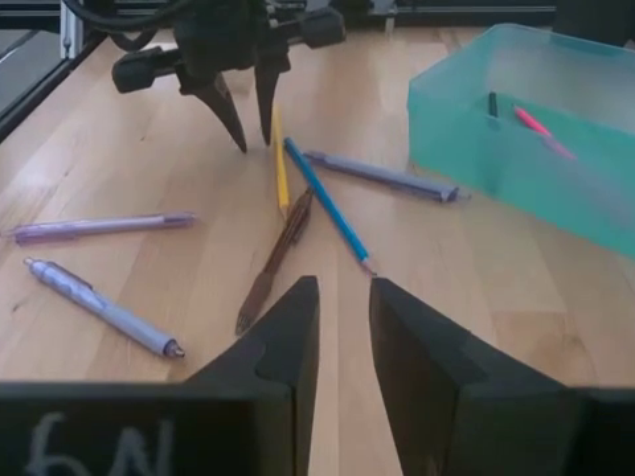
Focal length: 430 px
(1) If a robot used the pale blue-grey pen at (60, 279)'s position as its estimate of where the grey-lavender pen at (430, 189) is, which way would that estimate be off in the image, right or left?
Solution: Left.
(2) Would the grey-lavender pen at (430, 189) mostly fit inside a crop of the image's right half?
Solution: Yes.
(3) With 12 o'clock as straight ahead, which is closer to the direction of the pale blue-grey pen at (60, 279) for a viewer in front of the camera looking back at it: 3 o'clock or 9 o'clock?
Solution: 3 o'clock.
